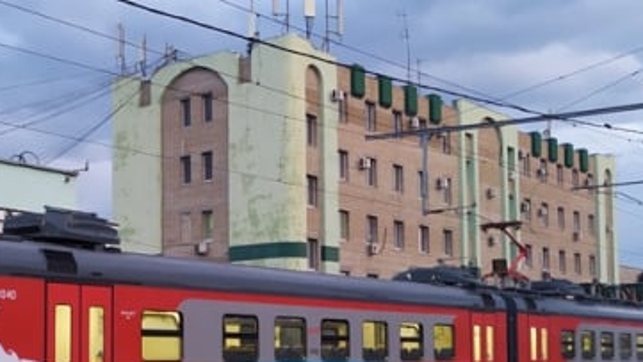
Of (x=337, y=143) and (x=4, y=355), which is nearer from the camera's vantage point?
(x=4, y=355)

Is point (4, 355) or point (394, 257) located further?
point (394, 257)

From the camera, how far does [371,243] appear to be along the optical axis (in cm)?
4888

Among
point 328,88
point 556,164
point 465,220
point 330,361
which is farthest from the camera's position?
point 556,164

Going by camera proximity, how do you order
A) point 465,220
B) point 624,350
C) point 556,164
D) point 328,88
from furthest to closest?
point 556,164 > point 465,220 > point 328,88 > point 624,350

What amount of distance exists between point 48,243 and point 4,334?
1.76 meters

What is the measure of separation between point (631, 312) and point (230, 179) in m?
21.3

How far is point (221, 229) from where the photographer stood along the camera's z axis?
45.9 metres

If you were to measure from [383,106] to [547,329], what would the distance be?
1092 inches

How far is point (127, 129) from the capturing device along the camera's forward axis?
164ft

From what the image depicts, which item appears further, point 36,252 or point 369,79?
point 369,79

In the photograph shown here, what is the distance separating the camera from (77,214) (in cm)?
1376

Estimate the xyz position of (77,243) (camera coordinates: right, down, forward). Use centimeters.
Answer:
(-319, 80, 1360)

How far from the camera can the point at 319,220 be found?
4584 centimetres

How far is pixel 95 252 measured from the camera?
1345 centimetres

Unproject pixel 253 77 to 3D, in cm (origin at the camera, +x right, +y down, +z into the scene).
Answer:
(-292, -440, 4565)

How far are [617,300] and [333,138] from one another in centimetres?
1993

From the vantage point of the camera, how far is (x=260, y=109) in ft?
148

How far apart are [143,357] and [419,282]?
844 centimetres

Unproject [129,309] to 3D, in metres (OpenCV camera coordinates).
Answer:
(-2.47, 1.65, 13.42)

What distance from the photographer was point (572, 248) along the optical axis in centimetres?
6872

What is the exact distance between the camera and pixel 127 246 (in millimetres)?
47144

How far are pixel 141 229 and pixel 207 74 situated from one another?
7.72 metres
